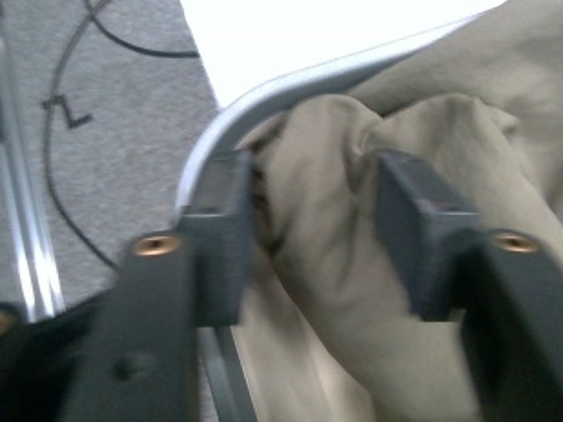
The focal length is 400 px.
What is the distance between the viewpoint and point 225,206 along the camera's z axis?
84mm

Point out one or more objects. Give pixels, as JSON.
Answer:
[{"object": "garment", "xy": [543, 100]}]

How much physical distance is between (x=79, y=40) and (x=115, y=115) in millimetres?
229

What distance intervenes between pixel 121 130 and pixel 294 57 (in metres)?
0.846

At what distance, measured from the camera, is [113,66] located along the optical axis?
96.7 cm

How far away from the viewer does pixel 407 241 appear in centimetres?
8.6

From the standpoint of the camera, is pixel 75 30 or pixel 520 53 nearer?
pixel 520 53

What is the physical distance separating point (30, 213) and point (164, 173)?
332 mm

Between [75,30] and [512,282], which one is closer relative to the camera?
[512,282]

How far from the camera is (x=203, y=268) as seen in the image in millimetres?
81

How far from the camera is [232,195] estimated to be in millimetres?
89

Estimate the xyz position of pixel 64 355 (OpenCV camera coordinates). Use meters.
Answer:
(-0.034, 0.023, 0.063)

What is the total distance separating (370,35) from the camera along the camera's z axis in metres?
0.190

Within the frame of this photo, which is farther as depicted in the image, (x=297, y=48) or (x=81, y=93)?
(x=81, y=93)

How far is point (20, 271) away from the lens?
0.903 meters

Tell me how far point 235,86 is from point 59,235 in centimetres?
88.9

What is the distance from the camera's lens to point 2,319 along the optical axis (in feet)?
0.214

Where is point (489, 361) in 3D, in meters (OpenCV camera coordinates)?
(0.036, 0.026, 0.067)
